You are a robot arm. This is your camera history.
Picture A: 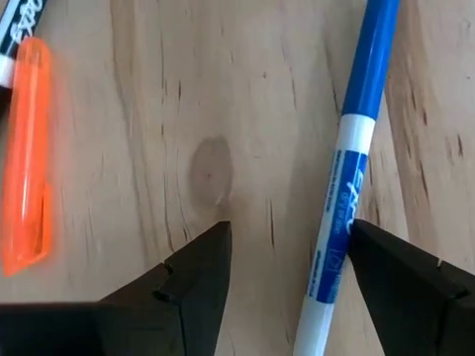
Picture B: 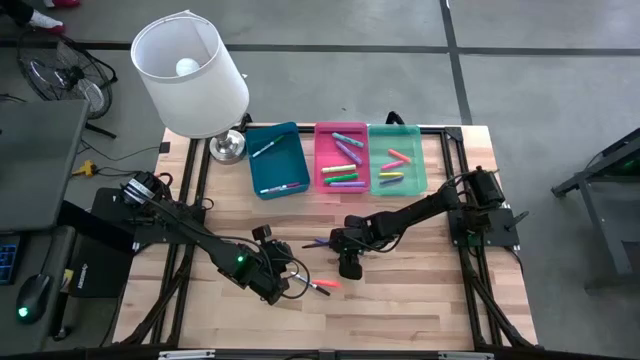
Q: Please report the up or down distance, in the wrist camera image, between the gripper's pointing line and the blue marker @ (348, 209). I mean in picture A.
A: 0.7 inches up
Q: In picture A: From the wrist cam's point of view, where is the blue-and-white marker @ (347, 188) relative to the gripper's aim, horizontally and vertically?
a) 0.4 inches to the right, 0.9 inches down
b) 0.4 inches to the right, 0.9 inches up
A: b)
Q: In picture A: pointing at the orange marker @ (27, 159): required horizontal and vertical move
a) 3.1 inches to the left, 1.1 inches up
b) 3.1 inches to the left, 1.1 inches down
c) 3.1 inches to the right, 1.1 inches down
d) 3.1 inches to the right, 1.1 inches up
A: a)
